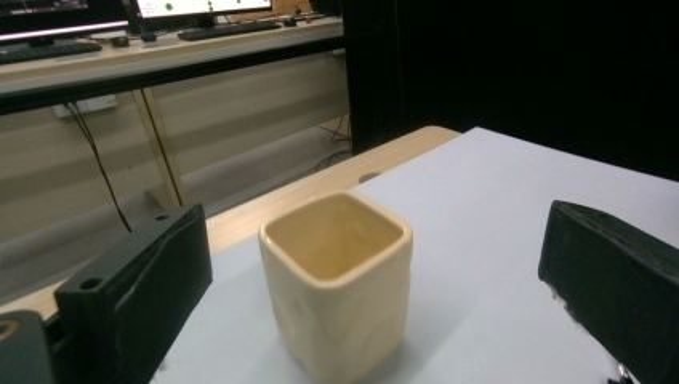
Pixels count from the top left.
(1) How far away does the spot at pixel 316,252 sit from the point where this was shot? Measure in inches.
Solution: approx. 10.9 in
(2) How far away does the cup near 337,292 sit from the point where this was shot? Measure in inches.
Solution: approx. 7.4 in
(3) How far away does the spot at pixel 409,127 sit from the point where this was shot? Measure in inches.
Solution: approx. 60.7 in
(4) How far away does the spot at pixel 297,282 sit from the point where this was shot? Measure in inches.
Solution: approx. 7.8 in
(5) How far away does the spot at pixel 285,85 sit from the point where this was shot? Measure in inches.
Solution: approx. 63.3 in
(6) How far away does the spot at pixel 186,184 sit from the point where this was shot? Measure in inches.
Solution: approx. 66.1 in
